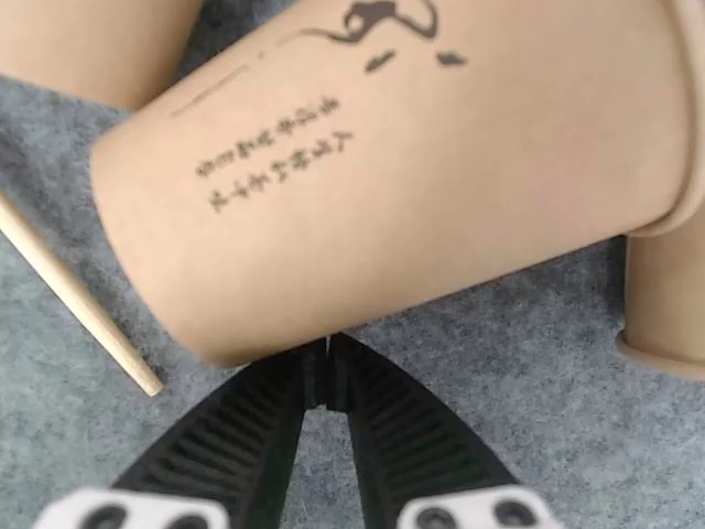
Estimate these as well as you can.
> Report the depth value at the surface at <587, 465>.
15.0 cm.
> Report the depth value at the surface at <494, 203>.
7.8 cm.
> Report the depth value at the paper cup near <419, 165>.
7.6 cm.
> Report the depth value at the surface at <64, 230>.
12.5 cm.
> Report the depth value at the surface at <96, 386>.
13.1 cm.
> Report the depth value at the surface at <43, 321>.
12.7 cm.
